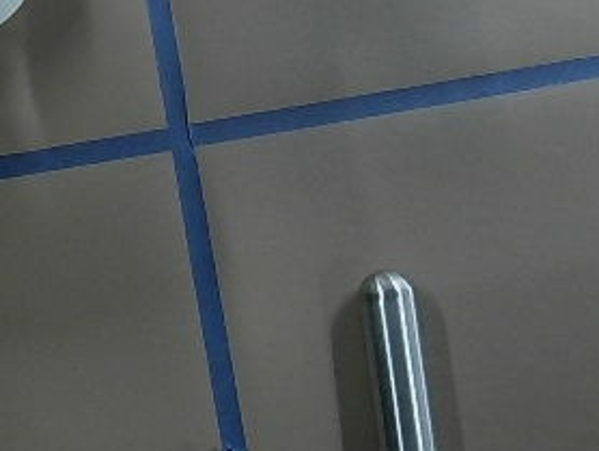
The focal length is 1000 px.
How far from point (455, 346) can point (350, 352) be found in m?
0.044

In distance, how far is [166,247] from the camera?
1.364ft

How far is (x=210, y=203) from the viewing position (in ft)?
1.374

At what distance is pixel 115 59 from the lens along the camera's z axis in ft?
1.373

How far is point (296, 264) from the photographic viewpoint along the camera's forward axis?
1.381ft

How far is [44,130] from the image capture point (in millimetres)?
413

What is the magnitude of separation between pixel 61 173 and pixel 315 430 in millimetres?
149

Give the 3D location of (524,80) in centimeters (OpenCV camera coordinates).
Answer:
(9.6, -6.2, 43.7)

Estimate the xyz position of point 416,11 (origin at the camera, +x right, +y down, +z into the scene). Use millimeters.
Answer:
(50, -92, 434)

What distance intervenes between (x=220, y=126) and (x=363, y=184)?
6.5cm

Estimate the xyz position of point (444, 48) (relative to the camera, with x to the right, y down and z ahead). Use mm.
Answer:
(62, -76, 434)

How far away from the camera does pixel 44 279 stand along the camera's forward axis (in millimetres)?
409

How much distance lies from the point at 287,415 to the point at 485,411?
82 mm

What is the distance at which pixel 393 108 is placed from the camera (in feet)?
1.411

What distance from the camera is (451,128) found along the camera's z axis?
0.432 metres

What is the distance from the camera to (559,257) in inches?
17.06

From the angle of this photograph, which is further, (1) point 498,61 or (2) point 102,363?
(1) point 498,61

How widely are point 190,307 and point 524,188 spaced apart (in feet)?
0.490

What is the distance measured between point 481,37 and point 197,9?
12.3cm
